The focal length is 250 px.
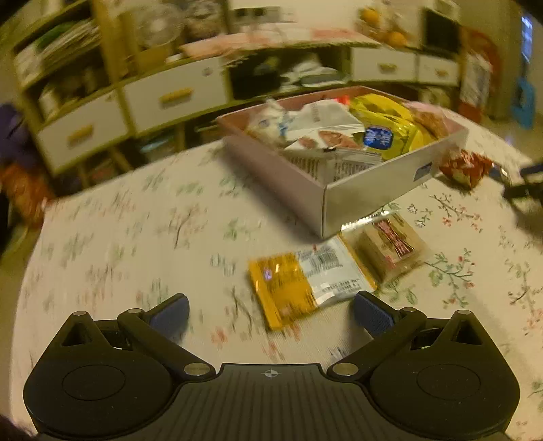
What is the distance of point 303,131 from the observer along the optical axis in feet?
0.741

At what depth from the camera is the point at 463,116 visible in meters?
1.169

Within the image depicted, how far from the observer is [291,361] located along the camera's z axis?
0.130m

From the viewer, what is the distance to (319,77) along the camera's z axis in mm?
906

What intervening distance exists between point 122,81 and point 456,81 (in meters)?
1.845

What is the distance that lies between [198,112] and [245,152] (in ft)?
2.480

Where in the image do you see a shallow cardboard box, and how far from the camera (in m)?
(373, 193), 0.185 m

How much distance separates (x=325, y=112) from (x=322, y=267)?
15.6 centimetres

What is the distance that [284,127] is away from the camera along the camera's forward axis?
229mm

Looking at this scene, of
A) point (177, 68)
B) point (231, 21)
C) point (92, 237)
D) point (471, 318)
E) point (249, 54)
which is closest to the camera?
point (471, 318)

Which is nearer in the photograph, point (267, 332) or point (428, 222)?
point (267, 332)

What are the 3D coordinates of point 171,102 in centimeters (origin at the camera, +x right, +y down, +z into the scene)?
(-36.7, -47.8, 77.7)

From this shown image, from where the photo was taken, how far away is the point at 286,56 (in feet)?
2.822

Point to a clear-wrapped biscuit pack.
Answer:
(390, 248)

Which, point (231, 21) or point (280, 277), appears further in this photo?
point (231, 21)

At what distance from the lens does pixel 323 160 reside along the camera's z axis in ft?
0.614

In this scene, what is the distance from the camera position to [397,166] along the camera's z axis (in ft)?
0.588

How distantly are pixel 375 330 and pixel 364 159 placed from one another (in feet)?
0.408

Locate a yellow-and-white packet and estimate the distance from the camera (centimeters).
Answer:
[305,282], 15.2 centimeters

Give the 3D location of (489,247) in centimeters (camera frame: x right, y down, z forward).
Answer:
(18.5, 1.1, 15.7)
